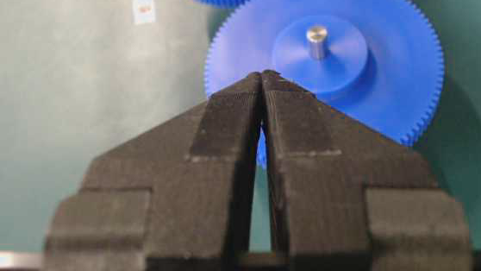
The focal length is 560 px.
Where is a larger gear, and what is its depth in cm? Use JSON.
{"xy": [388, 73], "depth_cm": 33.1}
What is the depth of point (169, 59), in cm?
42.1
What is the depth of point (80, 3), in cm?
46.6
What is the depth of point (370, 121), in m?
0.316
